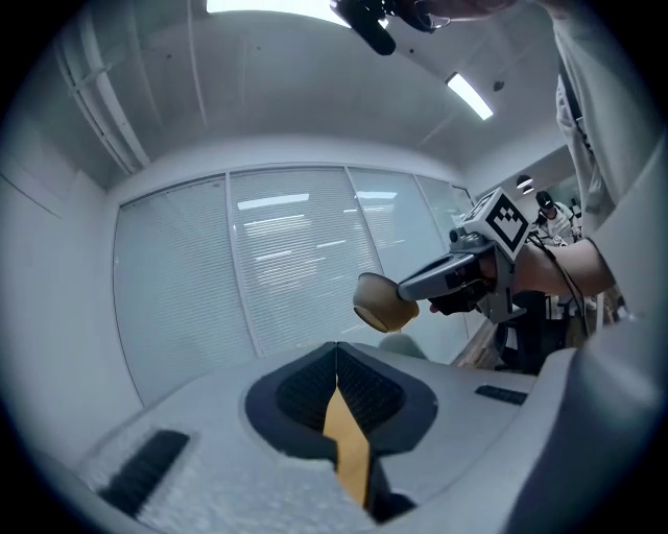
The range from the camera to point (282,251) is one hundred eight centimetres.
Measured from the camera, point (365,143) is one hundred sixty-seven centimetres away.
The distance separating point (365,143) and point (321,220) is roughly one hundred thirty-six centimetres.
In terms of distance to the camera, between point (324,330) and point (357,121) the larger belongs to point (357,121).
